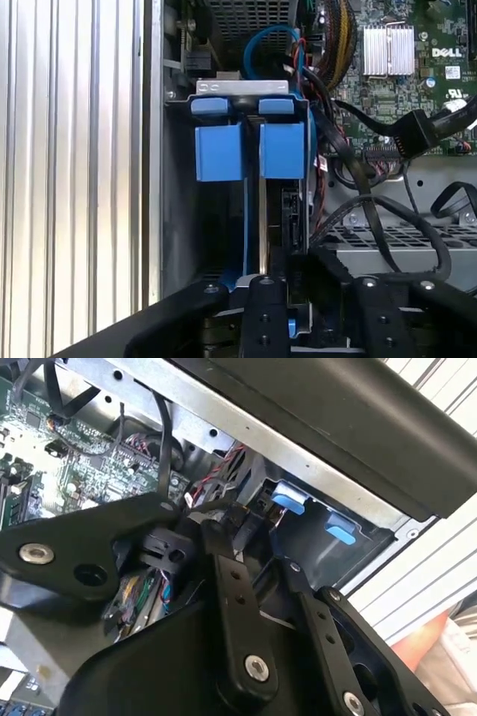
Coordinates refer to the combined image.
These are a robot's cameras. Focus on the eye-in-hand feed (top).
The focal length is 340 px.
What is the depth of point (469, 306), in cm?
9.5
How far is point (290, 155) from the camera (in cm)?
16.0
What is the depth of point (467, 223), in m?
0.299
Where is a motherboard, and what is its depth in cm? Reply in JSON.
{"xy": [408, 88], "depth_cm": 29.5}
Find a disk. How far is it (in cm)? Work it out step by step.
Location: (282, 150)
Opposite edges: (282, 124), (282, 178)
Size in the image = 178 - 124 = 54 px
Real size ≈ 2.5 cm
Depth = focal length * real size / size in the image = 340 * 2.5 / 54 = 15.7 cm
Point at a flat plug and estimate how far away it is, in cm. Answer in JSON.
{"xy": [414, 132], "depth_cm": 11.3}
